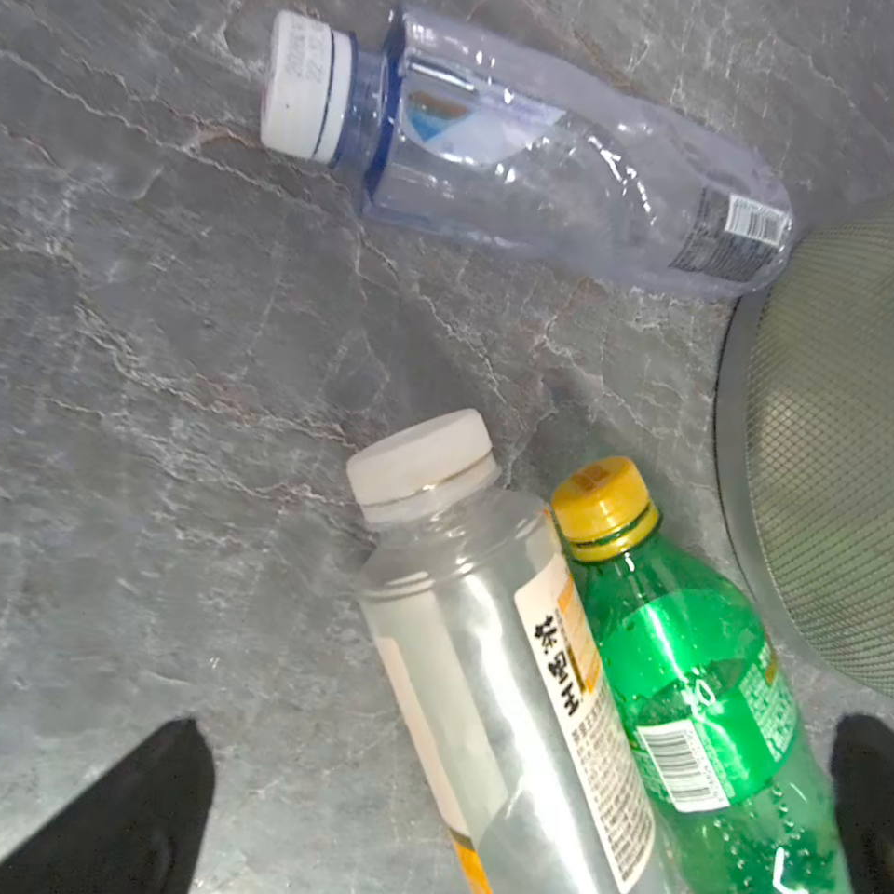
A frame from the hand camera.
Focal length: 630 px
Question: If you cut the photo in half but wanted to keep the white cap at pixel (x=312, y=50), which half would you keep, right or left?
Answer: left

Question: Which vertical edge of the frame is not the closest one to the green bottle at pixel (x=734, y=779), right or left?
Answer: left

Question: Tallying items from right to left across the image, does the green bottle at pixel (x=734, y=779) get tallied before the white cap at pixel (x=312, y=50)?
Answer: yes

